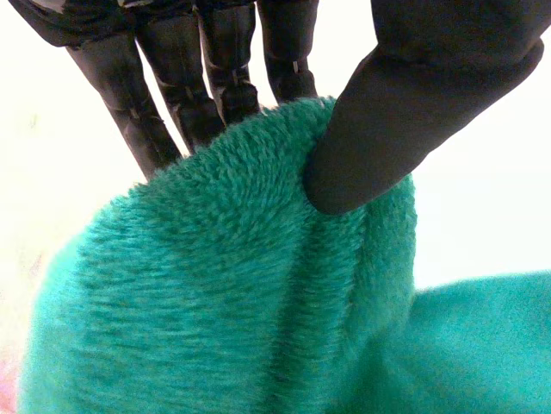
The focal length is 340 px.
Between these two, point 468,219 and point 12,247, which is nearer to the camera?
point 468,219

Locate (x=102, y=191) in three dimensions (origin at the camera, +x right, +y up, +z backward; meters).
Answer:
(-0.257, 0.027, -0.496)

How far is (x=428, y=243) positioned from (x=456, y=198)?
0.062m

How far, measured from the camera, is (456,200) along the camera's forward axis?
0.350 m

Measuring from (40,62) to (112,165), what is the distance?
16.6 cm

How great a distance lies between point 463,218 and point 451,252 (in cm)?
4.2

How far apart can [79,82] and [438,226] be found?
51.3 cm

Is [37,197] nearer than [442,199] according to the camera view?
No

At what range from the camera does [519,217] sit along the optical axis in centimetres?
27.9

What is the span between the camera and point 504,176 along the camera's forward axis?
0.326 m

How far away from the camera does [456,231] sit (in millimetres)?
317

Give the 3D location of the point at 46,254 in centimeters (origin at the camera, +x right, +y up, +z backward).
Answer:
(-32.3, -6.3, -47.0)

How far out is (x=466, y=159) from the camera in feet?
1.289

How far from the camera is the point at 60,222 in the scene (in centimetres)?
47.7

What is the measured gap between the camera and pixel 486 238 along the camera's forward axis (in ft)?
0.942

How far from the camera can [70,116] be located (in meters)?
0.481

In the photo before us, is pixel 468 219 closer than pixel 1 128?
Yes

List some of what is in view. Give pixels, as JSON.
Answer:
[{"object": "green cloth", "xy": [233, 294]}]
